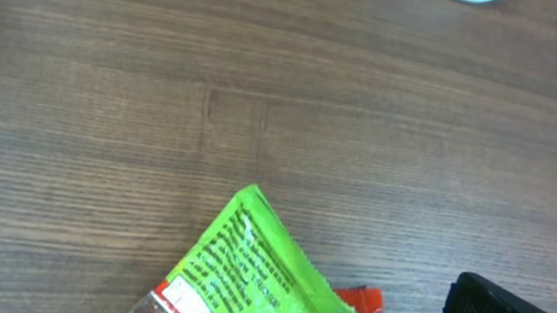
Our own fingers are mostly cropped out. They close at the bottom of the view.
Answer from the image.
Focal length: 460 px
> what sideways move puts the gripper in line with the red packet? A rough figure will do.
Right by 3 inches.
